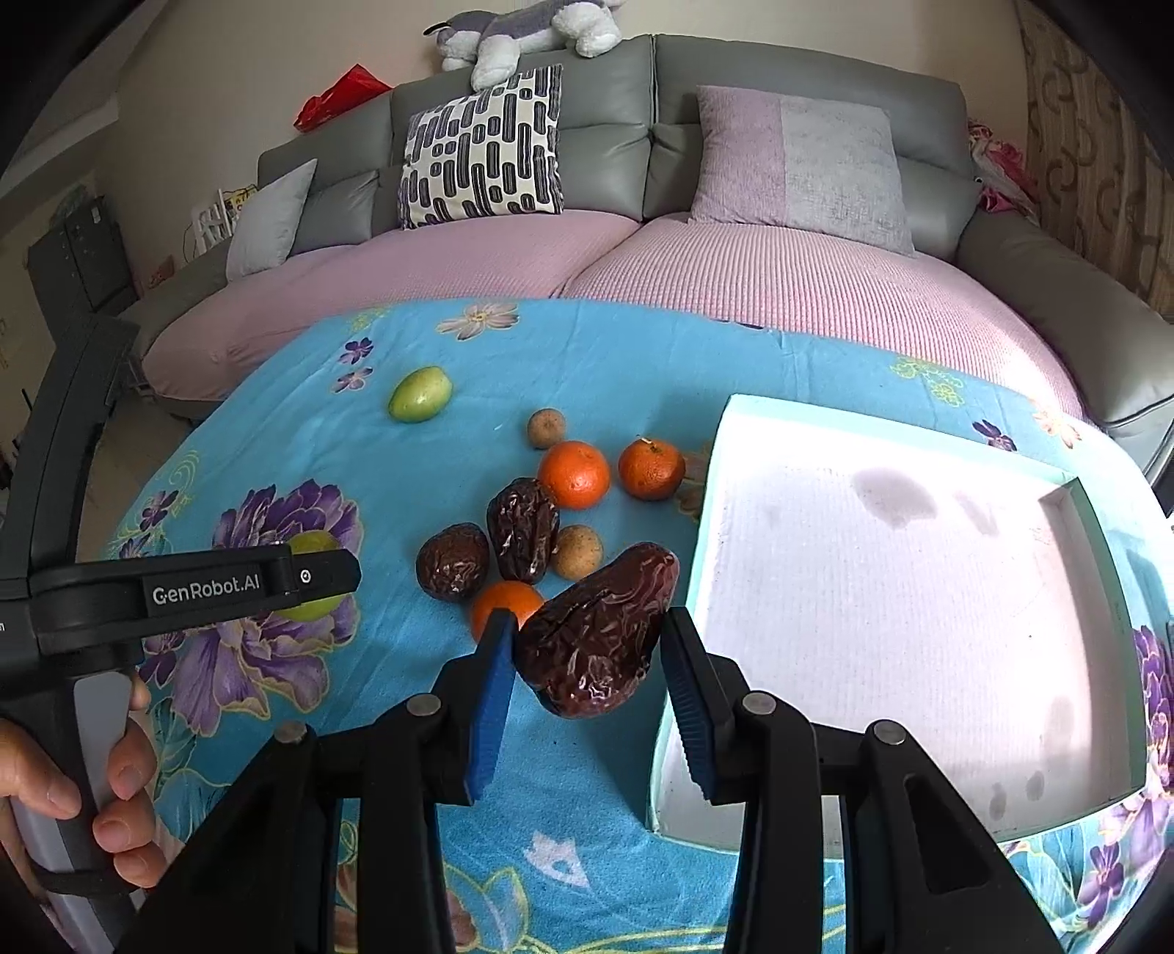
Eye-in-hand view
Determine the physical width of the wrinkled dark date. 3.2cm
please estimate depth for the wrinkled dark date 11.1cm
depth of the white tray 19.0cm
